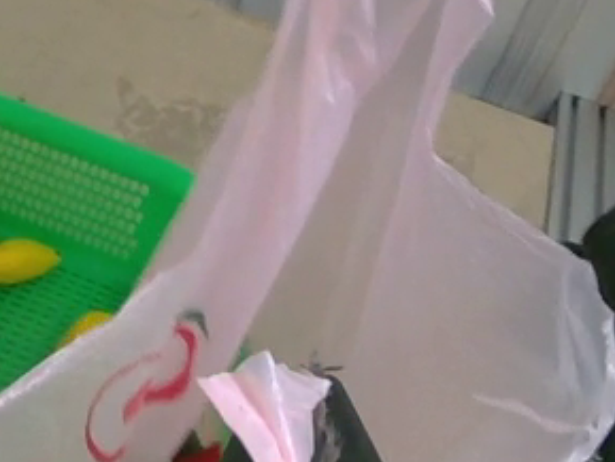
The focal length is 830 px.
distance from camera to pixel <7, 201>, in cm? approximately 58.3 centimeters
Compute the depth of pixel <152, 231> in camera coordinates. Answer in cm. approximately 56.3 centimeters
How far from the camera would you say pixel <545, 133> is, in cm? approximately 81.1 centimeters
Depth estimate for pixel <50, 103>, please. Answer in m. approximately 0.687 meters
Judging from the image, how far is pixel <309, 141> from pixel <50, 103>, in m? approximately 0.494 meters
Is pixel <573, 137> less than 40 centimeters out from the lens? nope
